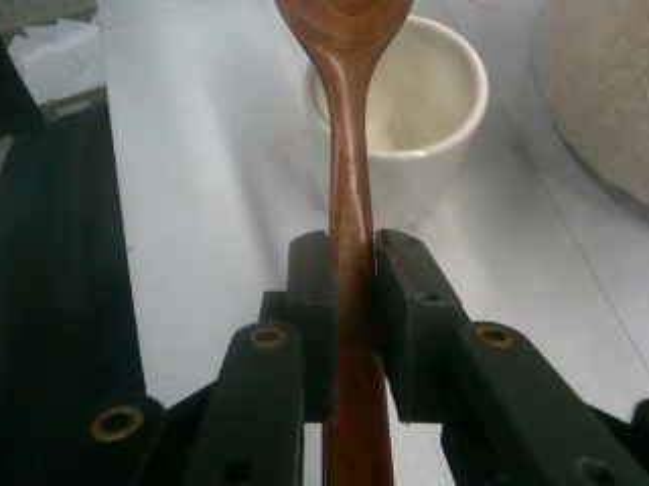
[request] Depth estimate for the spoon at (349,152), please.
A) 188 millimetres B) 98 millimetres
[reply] B)
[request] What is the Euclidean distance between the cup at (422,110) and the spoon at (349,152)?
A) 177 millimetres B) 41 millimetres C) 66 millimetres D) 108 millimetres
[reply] D)
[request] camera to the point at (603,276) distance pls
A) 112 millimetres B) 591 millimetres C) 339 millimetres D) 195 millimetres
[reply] D)
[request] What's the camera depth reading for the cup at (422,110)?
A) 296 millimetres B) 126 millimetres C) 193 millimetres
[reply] C)
